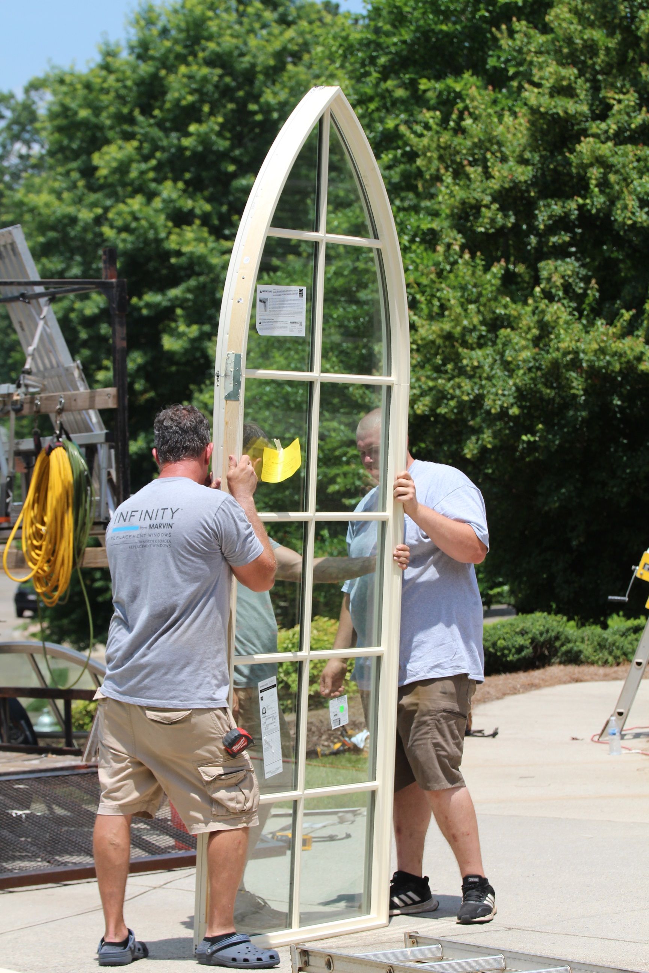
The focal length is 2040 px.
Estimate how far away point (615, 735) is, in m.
15.43
